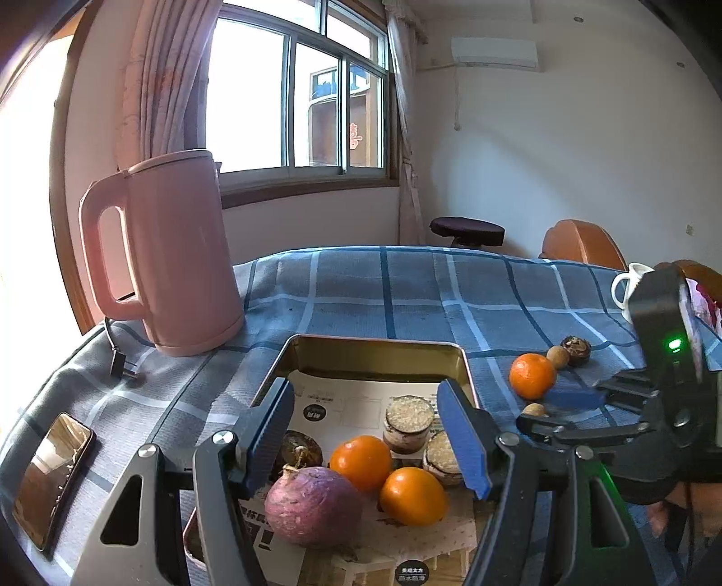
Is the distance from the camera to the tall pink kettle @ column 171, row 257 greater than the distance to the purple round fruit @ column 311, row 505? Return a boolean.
True
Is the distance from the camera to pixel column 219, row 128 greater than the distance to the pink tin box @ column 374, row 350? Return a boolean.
True
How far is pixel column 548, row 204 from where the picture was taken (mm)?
Roughly 1936 mm from the viewpoint.
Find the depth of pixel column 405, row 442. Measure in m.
0.170 m.
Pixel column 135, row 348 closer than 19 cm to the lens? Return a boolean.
False
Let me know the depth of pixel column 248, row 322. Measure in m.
I'd say 0.348 m.
